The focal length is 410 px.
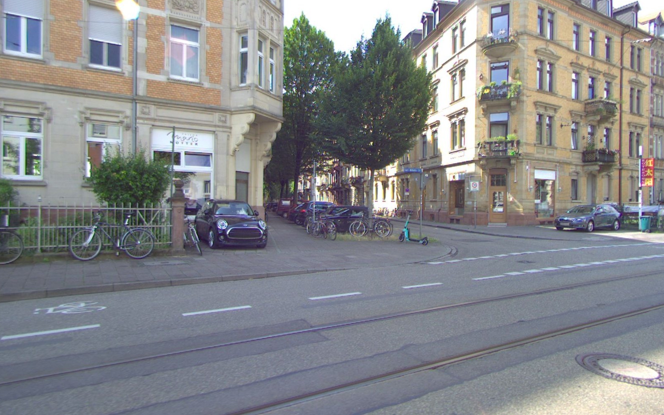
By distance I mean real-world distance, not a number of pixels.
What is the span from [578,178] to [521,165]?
738 centimetres

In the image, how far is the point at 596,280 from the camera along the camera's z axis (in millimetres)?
7998

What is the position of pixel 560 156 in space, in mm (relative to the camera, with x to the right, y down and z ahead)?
(16556, -3563, 30471)

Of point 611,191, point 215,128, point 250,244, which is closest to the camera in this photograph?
point 250,244

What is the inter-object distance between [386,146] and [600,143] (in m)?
27.2

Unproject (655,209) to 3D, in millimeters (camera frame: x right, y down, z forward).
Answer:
(19220, 109, 25383)

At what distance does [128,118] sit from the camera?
1497 cm

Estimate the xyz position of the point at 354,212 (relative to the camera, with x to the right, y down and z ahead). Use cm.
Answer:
(98, 18, 1781)

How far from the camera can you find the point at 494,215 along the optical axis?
28.8m

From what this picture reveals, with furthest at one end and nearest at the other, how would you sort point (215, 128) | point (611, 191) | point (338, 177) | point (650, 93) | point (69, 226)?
point (338, 177)
point (650, 93)
point (611, 191)
point (215, 128)
point (69, 226)

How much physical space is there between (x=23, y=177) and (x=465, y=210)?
2564 cm

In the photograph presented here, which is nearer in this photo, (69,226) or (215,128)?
(69,226)

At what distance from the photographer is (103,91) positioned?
14449 mm

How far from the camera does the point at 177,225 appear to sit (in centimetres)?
1027

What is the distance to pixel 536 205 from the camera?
29946mm

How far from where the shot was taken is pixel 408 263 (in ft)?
34.1

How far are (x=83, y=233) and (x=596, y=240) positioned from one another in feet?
60.3

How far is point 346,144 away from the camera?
17.0 metres

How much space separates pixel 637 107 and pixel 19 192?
1756 inches

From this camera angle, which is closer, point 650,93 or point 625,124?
point 625,124

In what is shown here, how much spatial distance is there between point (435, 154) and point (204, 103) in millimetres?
23234

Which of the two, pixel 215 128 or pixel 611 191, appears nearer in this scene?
pixel 215 128

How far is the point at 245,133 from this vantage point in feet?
60.6
